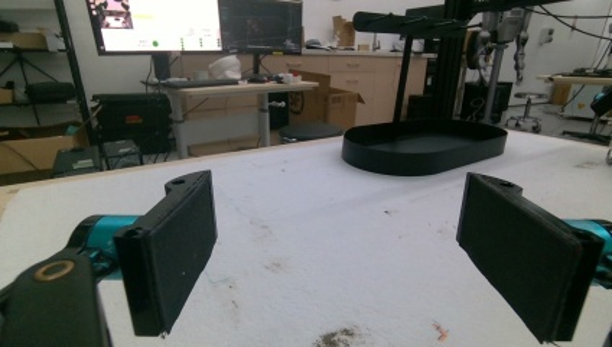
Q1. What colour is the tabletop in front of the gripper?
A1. The tabletop is white, with some dark smudges on it.

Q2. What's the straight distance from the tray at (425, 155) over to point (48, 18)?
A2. Roughly 312.4 centimeters in a straight line.

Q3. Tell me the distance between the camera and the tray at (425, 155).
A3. That's 41.4 centimeters.

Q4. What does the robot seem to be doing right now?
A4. The gripper is held open over a mostly bare white table with nothing between its jaws, so no particular task is clear yet.

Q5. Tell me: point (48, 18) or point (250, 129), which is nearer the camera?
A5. Point (250, 129) is closer to the camera.

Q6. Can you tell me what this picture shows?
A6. It shows an open black two-jaw gripper above a smudged white table with a black oval tray, in a workshop-like room with monitors, cabinets and cardboard boxes behind.

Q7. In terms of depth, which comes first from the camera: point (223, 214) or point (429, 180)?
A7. Point (223, 214) is the nearer one.

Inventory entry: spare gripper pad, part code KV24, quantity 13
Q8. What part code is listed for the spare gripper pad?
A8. KV24

